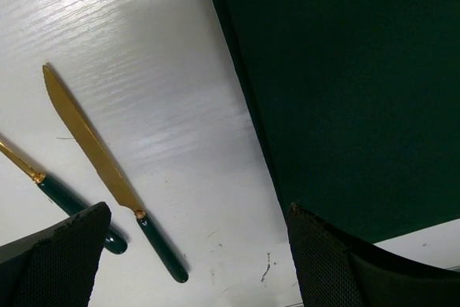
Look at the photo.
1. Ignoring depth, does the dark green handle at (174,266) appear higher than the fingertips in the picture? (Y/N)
N.
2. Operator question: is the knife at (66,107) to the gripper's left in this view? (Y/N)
Y
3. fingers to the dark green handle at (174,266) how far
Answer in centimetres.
Something like 12.3cm.
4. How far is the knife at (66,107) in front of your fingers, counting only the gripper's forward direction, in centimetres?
Close to 6.0cm.
